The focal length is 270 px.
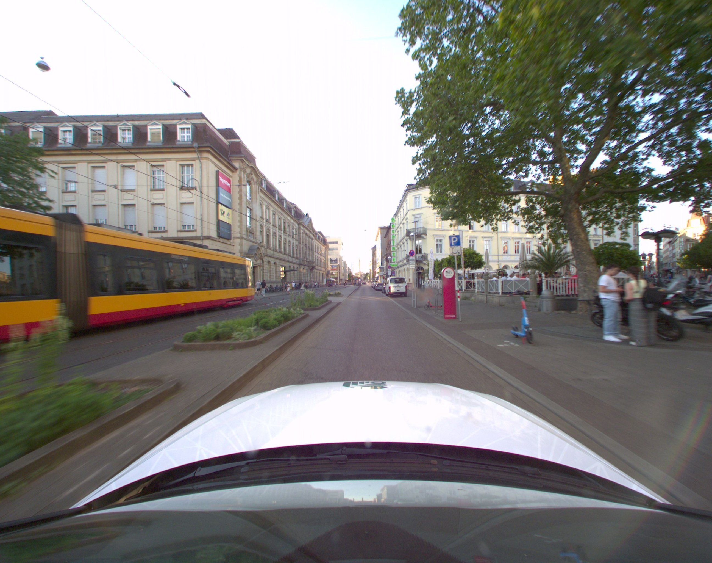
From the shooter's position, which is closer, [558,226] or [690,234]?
[558,226]

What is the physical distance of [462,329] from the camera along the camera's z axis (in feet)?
26.9

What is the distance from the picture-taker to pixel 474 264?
21.3 metres

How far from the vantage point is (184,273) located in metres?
14.8

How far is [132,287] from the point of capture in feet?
29.8

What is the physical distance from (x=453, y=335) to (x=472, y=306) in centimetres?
783

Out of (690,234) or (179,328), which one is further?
(690,234)

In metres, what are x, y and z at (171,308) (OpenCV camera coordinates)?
(-7.79, 1.17, 10.97)

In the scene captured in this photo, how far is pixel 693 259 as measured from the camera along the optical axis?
55.5m

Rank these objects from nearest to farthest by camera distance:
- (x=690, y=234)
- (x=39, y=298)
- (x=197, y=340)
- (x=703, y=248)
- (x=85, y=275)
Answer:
(x=197, y=340), (x=39, y=298), (x=85, y=275), (x=703, y=248), (x=690, y=234)

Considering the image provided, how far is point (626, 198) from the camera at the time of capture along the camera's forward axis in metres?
13.7

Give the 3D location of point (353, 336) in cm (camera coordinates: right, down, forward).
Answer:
(-20, 156, 743)

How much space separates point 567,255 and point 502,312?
46936mm

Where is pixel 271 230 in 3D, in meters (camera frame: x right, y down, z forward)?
(-16.52, -9.07, 49.22)

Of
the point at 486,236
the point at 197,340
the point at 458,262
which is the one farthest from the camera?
the point at 486,236

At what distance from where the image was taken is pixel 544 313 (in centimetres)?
1015

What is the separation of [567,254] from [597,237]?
8.10m

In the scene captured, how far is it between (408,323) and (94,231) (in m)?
10.4

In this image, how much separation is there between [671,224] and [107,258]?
22.9 m

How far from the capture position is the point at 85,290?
7.64 m

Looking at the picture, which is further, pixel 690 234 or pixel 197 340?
pixel 690 234

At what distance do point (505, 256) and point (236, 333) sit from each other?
150ft

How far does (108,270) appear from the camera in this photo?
325 inches
